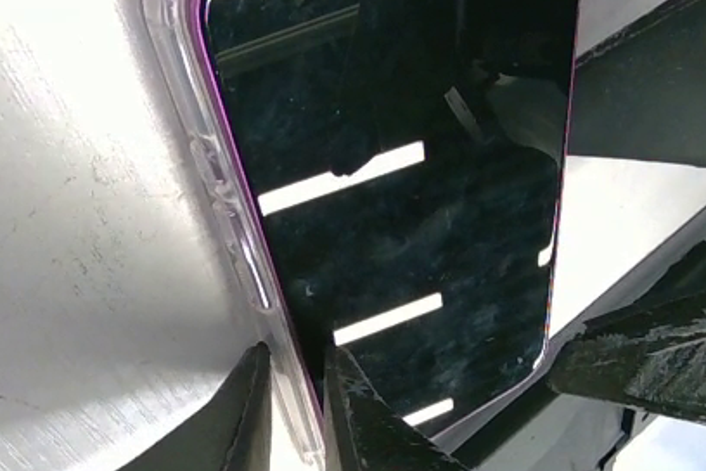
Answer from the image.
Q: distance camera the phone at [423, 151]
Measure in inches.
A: 5
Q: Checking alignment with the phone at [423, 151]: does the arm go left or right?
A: right
